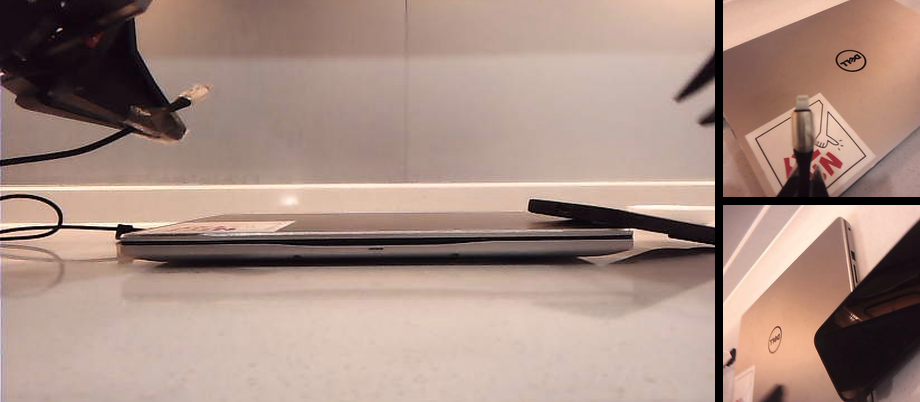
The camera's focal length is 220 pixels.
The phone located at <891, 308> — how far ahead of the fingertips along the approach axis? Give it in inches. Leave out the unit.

3.7

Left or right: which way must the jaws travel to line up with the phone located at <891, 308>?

right

